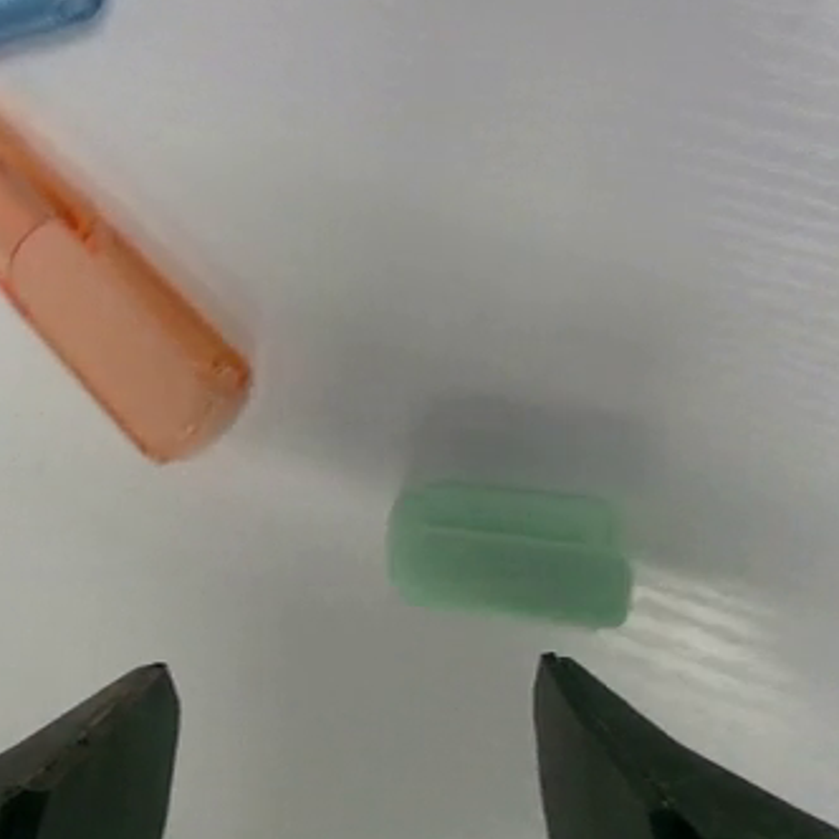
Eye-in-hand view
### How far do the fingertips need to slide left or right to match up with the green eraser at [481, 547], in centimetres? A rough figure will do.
2cm to the right

